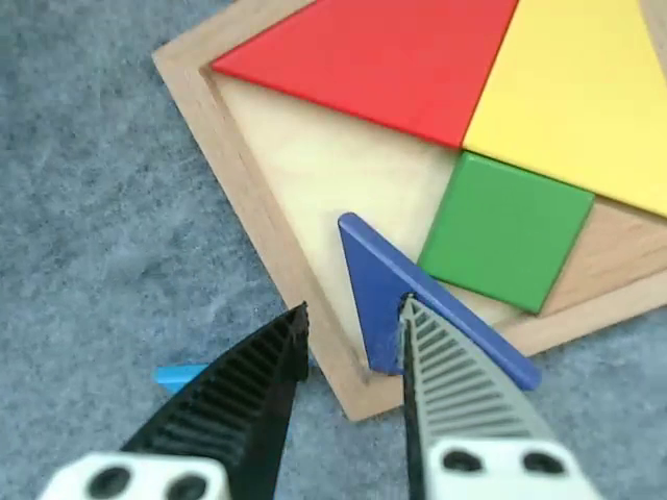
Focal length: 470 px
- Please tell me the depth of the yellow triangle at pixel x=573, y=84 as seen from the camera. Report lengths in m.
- 0.114 meters
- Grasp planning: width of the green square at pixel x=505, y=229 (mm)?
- 35 millimeters
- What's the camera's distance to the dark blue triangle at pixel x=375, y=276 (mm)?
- 130 millimeters
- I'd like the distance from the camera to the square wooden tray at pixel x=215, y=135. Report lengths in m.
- 0.127 meters
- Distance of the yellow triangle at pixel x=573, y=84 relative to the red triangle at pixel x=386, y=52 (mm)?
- 46 millimeters
